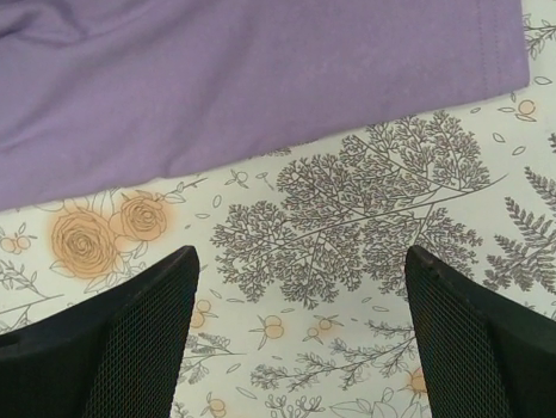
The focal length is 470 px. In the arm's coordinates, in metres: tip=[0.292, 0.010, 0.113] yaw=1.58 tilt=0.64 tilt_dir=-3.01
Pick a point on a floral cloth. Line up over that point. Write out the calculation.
Floral cloth: pixel (547, 188)
Going straight down, the gripper lands at: (321, 187)
Gap right in the image ~ 0.115 m
Gap up in the image ~ 0.002 m
Image right, in the arm's axes = (cos(yaw), sin(yaw)) = (cos(1.58), sin(1.58)) = (-0.009, 1.000)
Image up, in the arm's axes = (-sin(yaw), cos(yaw)) = (-1.000, -0.009)
Move = gap right * image right + gap up * image up = 0.115 * (-0.009, 1.000) + 0.002 * (-1.000, -0.009) = (-0.003, 0.115) m
New position = tip + move = (0.292, 0.010) + (-0.003, 0.115) = (0.289, 0.125) m
Distance to move = sqrt((-0.003)**2 + 0.115**2) = 0.115 m
Lined up already (within 0.02 m)? 0.115 >= 0.02, so no
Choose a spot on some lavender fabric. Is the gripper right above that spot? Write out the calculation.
Lavender fabric: pixel (111, 44)
Going straight down, the gripper lands at: (321, 187)
Gap right in the image ~ -0.108 m
Gap up in the image ~ 0.074 m
Image right, in the arm's axes = (cos(yaw), sin(yaw)) = (cos(1.58), sin(1.58)) = (-0.009, 1.000)
Image up, in the arm's axes = (-sin(yaw), cos(yaw)) = (-1.000, -0.009)
Move = gap right * image right + gap up * image up = -0.108 * (-0.009, 1.000) + 0.074 * (-1.000, -0.009) = (-0.073, -0.109) m
New position = tip + move = (0.292, 0.010) + (-0.073, -0.109) = (0.219, -0.099) m
Distance to move = sqrt((-0.073)**2 + (-0.109)**2) = 0.131 m
Lined up (within 0.02 m)? 0.131 >= 0.02, so no
